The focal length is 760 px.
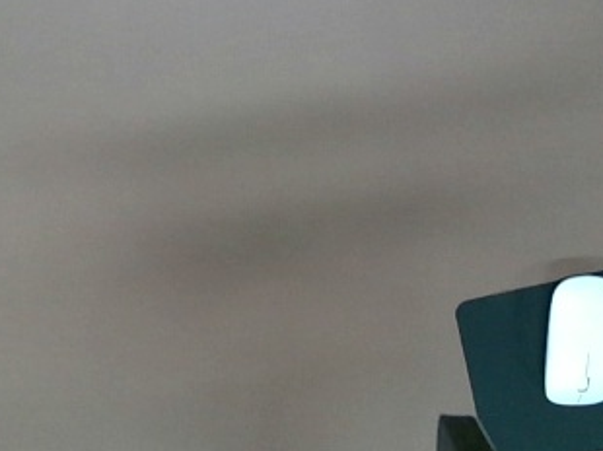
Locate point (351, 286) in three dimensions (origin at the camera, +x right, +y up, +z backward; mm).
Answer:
(38, -47, -605)

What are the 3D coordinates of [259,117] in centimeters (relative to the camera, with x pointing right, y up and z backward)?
(-3.1, 8.0, -55.4)

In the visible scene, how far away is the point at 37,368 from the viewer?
0.63 meters

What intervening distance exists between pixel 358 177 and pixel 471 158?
85mm

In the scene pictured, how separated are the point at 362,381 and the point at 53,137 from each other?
316mm

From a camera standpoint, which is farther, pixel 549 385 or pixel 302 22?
pixel 549 385

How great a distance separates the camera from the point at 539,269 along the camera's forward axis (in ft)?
1.97

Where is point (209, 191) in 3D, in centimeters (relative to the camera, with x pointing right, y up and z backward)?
(-7.1, 2.7, -57.4)

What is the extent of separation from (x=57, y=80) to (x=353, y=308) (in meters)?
0.29

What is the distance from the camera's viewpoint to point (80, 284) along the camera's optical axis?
1.970 feet

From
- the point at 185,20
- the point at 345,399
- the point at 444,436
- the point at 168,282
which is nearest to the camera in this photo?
the point at 444,436

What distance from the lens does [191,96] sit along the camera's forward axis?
0.55 m

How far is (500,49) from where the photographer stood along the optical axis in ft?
1.77

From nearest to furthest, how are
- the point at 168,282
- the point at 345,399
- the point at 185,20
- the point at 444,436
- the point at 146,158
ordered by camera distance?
1. the point at 444,436
2. the point at 185,20
3. the point at 146,158
4. the point at 168,282
5. the point at 345,399

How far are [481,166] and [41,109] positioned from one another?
13.04 inches

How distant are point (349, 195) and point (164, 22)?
18.8cm

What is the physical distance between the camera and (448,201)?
0.58 meters

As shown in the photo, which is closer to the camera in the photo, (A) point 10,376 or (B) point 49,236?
(B) point 49,236

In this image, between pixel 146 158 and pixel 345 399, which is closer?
pixel 146 158

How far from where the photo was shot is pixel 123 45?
532mm

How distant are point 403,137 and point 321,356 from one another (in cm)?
19.3

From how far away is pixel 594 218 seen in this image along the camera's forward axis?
58.7cm

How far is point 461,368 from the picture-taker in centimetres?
63.2
